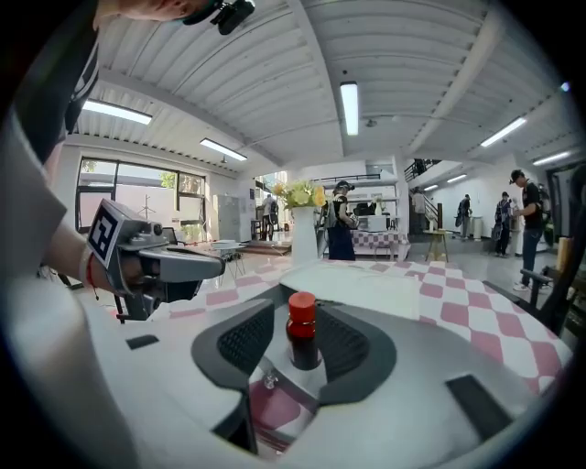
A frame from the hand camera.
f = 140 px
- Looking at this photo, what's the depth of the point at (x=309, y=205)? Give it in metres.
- 0.453 metres
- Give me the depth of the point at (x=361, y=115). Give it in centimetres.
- 197.6 centimetres
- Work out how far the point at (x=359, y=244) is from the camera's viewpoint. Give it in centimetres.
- 191.1 centimetres
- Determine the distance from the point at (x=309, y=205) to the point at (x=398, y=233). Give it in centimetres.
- 189.0 centimetres
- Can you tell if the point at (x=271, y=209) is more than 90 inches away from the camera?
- yes
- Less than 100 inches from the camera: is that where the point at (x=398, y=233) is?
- yes
